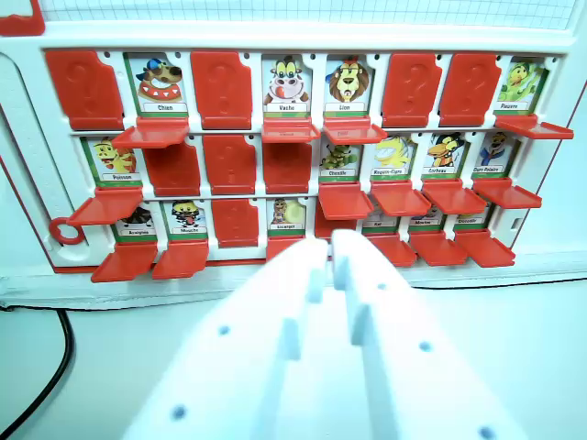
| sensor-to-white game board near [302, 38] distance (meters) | 0.15 |
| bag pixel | no bag in view |
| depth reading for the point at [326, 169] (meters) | 0.19 |
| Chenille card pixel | [338, 158] |
